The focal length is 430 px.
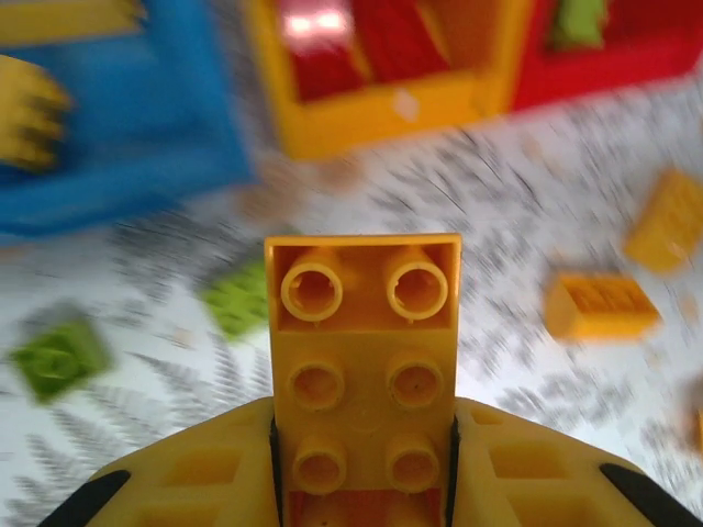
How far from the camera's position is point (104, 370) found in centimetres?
21.8

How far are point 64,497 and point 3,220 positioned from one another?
146mm

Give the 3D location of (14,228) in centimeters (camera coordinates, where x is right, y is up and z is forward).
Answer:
(-15.0, 1.6, 18.7)

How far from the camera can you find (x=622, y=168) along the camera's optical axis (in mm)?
268

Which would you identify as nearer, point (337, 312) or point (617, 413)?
point (337, 312)

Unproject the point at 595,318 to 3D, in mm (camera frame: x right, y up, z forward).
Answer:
(126, -29, 222)

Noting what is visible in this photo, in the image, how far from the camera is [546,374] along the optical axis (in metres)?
0.25

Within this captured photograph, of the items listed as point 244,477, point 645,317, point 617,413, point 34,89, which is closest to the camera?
point 244,477

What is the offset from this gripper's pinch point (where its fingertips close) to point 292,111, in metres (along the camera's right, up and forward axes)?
(-0.031, 0.105, 0.104)

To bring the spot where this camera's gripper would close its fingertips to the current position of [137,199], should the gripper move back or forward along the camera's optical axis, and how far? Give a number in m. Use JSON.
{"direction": "forward", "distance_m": 0.101}

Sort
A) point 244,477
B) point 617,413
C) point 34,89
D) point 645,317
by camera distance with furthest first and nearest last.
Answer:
1. point 617,413
2. point 645,317
3. point 34,89
4. point 244,477

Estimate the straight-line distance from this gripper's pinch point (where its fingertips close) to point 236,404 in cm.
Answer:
16.0

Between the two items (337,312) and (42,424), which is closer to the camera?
(337,312)

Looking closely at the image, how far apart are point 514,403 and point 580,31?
0.700 ft

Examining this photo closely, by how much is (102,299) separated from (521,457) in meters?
0.23

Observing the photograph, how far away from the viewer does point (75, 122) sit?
0.23 m

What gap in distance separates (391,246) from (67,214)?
0.18 meters

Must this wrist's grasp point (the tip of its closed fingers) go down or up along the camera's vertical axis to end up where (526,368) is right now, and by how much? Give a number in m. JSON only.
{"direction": "down", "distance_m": 0.027}

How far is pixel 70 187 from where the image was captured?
7.00 inches

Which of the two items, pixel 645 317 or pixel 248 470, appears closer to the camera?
pixel 248 470

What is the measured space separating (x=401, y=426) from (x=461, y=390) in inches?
7.35

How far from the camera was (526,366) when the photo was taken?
25.2 cm

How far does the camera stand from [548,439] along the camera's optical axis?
0.07m

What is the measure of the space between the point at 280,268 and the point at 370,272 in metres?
0.01

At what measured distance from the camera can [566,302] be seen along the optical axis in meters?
0.23

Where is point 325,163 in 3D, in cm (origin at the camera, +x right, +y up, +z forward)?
(-1.7, 5.9, 24.8)

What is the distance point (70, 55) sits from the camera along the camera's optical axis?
233 millimetres
